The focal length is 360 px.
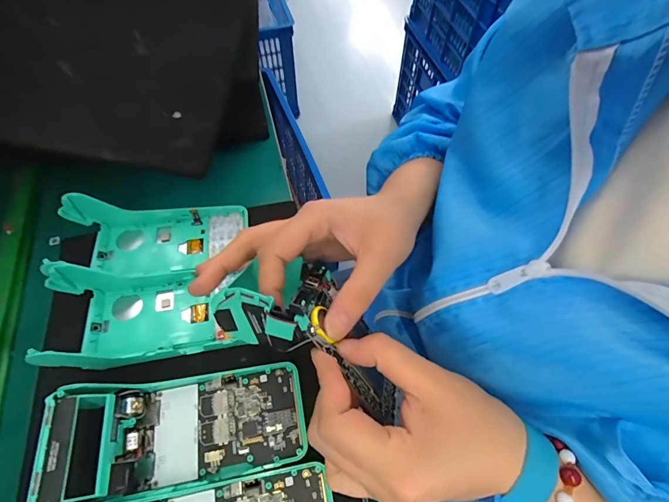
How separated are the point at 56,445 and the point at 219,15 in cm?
45.9

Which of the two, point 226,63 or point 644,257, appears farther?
point 226,63

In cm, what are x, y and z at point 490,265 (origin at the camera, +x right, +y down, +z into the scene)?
(10.1, 1.0, 23.3)

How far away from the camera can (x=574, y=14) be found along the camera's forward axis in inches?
7.45

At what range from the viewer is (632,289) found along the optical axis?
17.0 centimetres

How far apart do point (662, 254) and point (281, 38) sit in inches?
55.70

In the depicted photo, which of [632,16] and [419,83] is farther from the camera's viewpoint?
[419,83]

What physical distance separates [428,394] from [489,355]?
0.056 meters

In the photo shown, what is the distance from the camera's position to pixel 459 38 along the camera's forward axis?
1012 mm

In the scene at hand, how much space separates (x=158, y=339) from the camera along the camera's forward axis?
319 millimetres

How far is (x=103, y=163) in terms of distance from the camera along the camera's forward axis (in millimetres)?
340

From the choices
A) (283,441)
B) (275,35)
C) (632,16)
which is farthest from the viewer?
(275,35)

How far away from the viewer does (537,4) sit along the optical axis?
0.699ft

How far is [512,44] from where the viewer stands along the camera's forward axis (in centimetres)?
22.5

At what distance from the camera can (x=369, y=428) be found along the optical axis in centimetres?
17.6

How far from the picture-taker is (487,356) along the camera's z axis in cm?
23.0

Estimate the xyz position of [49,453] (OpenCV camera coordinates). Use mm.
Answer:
(-176, 125, 220)

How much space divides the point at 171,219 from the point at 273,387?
0.209 meters

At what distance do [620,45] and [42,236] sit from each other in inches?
20.03

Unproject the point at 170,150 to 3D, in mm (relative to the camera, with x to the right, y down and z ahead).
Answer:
(-155, -95, 338)

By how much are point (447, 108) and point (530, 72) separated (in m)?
0.138

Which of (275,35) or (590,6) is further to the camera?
(275,35)

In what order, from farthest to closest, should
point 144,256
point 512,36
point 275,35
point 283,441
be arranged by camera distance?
1. point 275,35
2. point 144,256
3. point 283,441
4. point 512,36
